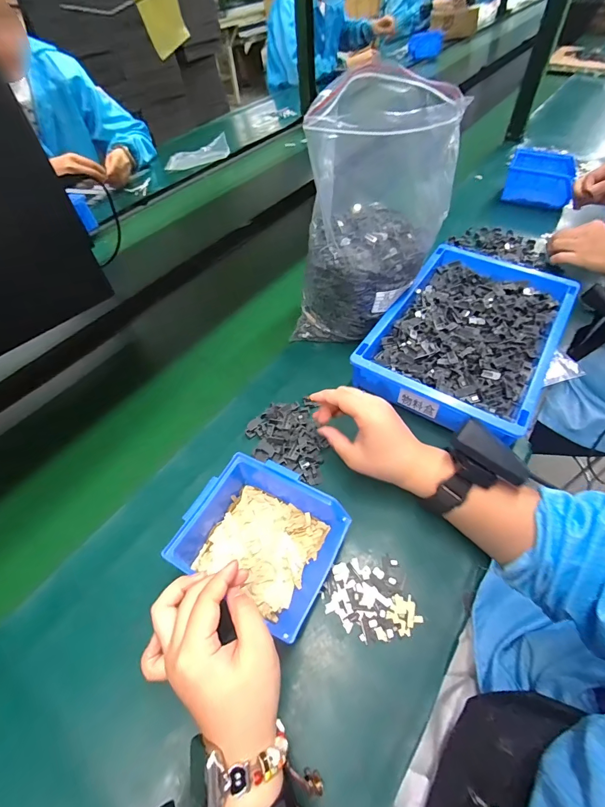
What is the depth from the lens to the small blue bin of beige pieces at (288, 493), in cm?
36.0
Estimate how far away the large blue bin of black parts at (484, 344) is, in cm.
52.1
